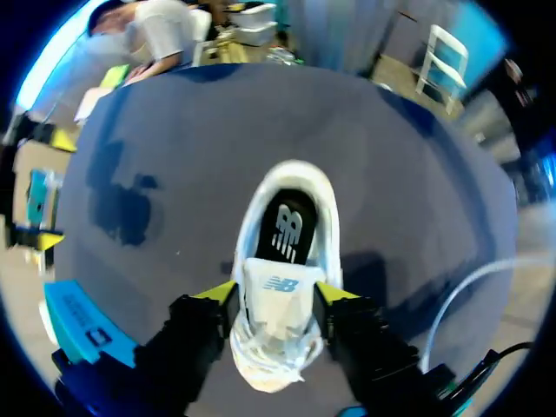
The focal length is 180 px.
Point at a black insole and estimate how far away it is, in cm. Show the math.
Position in the image: (288, 223)
Edge pixels: (261, 220), (313, 231)
Span in pixels = sqrt((313 - 261)^2 + (231 - 220)^2) = 53 px
Physical span ≈ 4.6 cm
Distance = focal length * physical span / span in pixels = 180 * 4.6 / 53 = 15.6 cm
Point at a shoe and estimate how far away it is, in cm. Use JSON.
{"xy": [288, 241], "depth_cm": 15.9}
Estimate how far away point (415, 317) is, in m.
0.20
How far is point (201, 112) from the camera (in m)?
0.28
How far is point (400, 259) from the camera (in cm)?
22.2
